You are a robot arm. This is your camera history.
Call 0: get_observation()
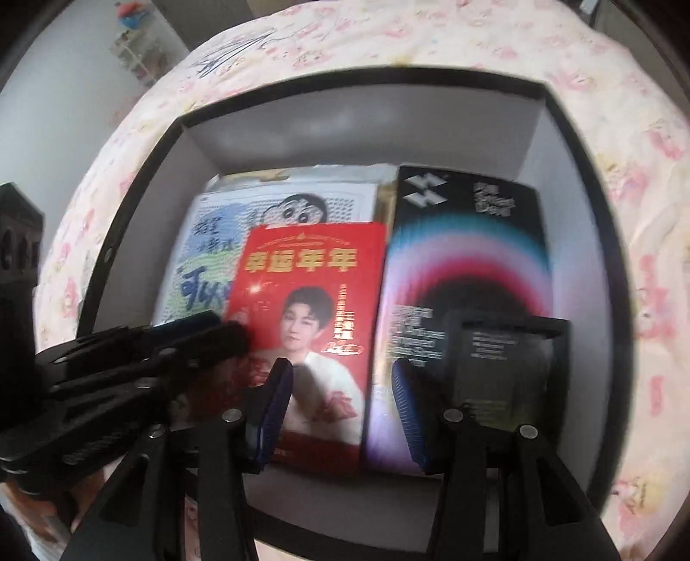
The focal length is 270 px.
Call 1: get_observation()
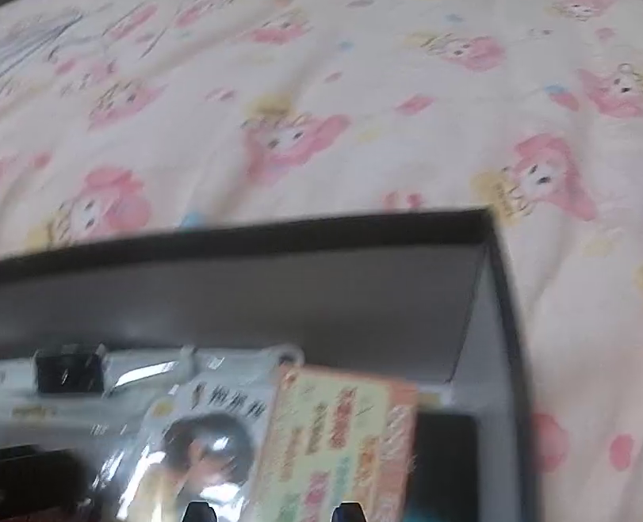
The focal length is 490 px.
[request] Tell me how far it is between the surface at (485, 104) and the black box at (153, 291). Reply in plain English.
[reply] Just about 0.292 metres.
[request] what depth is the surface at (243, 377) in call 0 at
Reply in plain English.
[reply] Maybe 0.149 metres.
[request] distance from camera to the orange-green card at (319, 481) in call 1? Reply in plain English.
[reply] 0.158 metres from the camera.
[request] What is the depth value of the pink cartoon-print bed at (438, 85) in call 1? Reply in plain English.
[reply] Depth: 0.379 metres.
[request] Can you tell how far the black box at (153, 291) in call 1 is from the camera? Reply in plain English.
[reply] It's 0.185 metres away.
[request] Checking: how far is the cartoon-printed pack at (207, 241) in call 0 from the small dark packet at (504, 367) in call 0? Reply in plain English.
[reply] About 0.231 metres apart.
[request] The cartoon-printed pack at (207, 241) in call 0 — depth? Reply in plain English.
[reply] I'd say 0.201 metres.
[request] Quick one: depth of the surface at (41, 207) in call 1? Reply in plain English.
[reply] Roughly 0.348 metres.
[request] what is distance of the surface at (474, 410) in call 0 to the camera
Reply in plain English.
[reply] Depth: 0.116 metres.
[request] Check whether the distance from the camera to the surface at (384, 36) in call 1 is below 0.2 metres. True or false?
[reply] false
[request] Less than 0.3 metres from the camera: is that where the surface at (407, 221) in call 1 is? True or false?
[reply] true
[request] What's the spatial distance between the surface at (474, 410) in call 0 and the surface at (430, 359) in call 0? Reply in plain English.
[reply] Somewhere around 0.037 metres.
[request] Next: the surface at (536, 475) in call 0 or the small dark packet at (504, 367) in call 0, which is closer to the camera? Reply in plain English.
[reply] It's the surface at (536, 475) in call 0.
